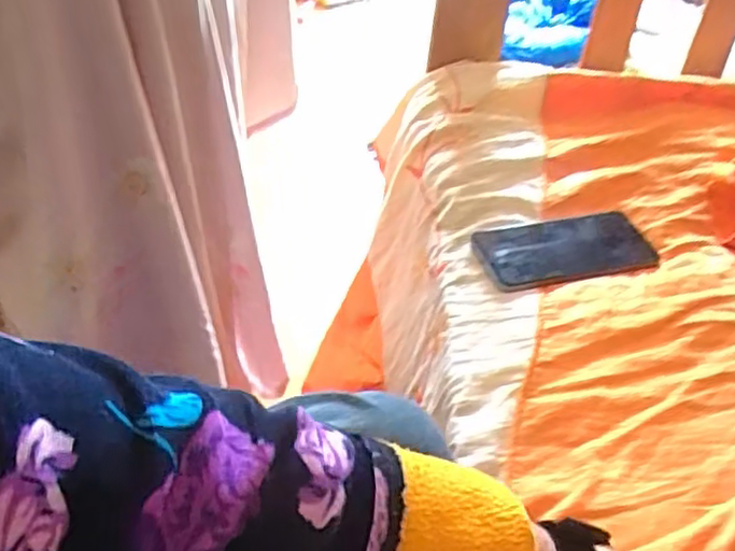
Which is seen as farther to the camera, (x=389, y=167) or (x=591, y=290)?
(x=389, y=167)

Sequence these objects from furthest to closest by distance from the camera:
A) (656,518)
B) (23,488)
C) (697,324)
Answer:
1. (697,324)
2. (656,518)
3. (23,488)

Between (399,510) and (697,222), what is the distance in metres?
0.56

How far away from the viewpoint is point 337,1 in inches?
80.06

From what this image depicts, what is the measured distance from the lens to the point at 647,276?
64.4 cm

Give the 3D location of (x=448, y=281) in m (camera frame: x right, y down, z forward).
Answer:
(0.071, 0.005, 0.639)

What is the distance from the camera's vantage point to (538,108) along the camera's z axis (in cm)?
83.5

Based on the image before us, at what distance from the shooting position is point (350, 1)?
2.05 m

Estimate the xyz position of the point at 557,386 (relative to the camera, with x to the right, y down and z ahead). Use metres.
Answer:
(0.142, 0.083, 0.539)

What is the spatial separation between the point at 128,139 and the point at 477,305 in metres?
0.31

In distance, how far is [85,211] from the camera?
0.56 m

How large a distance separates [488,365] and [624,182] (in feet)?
0.98

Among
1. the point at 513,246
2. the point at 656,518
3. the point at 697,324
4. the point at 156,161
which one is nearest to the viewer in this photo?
the point at 656,518

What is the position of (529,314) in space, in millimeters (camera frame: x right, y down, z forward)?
(135, 33, 601)

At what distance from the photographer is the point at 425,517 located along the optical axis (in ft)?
0.88

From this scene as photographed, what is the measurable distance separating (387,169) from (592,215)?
262 mm

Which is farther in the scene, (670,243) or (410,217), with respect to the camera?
(410,217)

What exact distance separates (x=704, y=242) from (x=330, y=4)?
62.24 inches

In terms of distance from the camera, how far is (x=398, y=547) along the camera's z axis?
259 millimetres

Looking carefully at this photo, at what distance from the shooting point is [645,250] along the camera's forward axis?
672 millimetres

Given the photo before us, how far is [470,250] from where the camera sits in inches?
26.03

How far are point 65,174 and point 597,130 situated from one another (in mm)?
569

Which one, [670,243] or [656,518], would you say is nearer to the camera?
[656,518]
